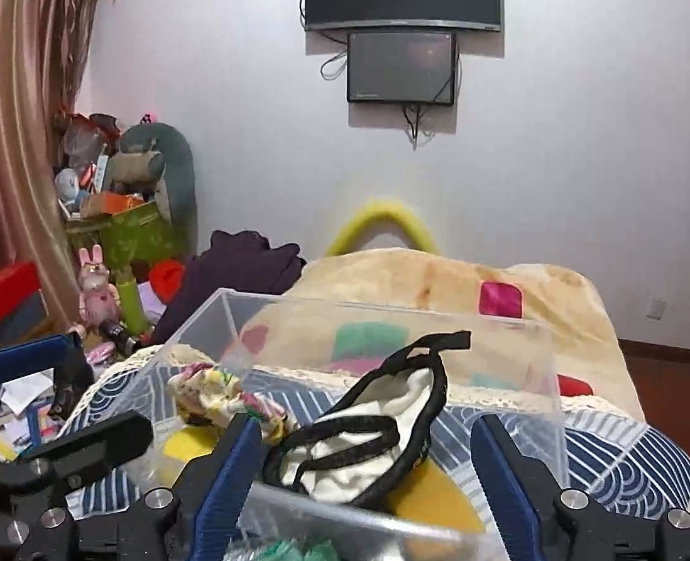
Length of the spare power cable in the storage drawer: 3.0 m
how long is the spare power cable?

3.0 m

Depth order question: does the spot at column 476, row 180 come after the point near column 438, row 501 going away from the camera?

Yep.

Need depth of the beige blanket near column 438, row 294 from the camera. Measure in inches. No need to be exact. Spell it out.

Twenty-eight inches.

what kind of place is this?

A cluttered room in a home

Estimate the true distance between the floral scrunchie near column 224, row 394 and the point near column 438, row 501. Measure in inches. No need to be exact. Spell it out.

Five inches.

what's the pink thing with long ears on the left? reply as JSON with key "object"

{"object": "toy rabbit"}

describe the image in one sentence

A gripper's jaws are in front of a clear plastic bin holding a white cloth item with black trim and a floral fabric piece, in a cluttered room with a screen on the wall.

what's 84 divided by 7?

12

